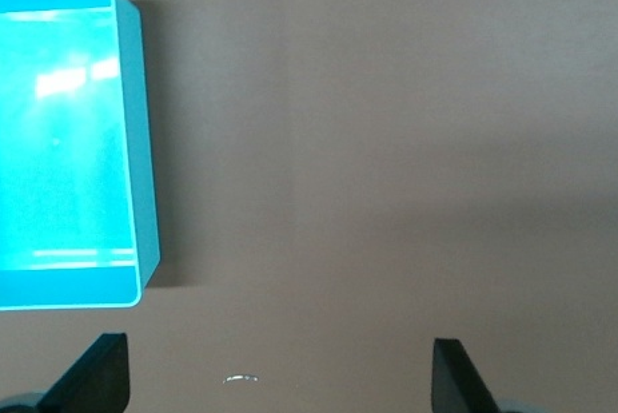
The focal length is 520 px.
In the pointing direction, the distance still to close between the jaws and the bin near <143, 179> is 16 inches.
Relative to the jaws, the side-to-side position of the bin near <143, 179> is 7 inches left.
